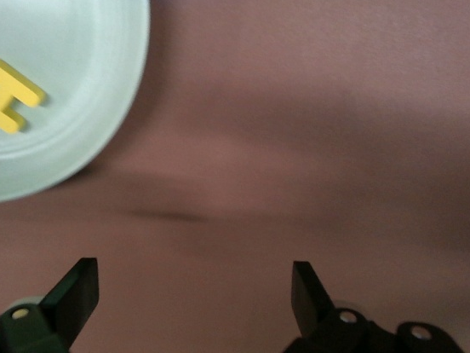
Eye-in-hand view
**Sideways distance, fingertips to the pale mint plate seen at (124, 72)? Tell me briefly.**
My estimate is 3.6cm to the left.

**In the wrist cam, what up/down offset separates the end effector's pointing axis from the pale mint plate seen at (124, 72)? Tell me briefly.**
Just 10.2cm up.

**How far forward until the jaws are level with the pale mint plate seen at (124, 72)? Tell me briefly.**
1.1cm more.

